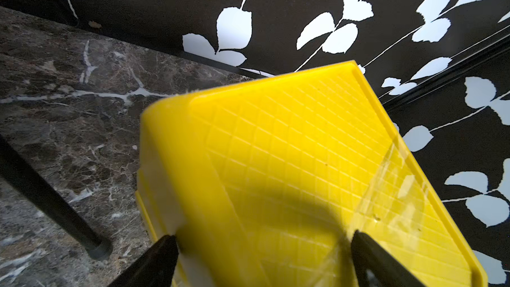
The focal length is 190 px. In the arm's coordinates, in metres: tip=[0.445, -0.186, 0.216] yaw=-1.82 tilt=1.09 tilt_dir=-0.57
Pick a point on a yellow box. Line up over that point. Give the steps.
Yellow box: at (264, 157)
Going straight down, the gripper lands at: (261, 241)
Offset right in the image ≈ -0.010 m
Offset up in the image ≈ 0.032 m
Image right, in the arm's axes = (cos(yaw), sin(yaw)) = (cos(-1.82), sin(-1.82)) = (-0.247, -0.969)
Image up, in the arm's axes = (-sin(yaw), cos(yaw)) = (0.969, -0.247)
Move = offset right · image right + offset up · image up = -0.010 · (-0.247, -0.969) + 0.032 · (0.969, -0.247) = (0.033, 0.002) m
Target = tip + move = (0.445, -0.186) + (0.033, 0.002) = (0.478, -0.184) m
Length of the move = √(0.033² + 0.002²) = 0.033 m
Already lined up (within 0.02 m)? 0.033 ≥ 0.02, so no
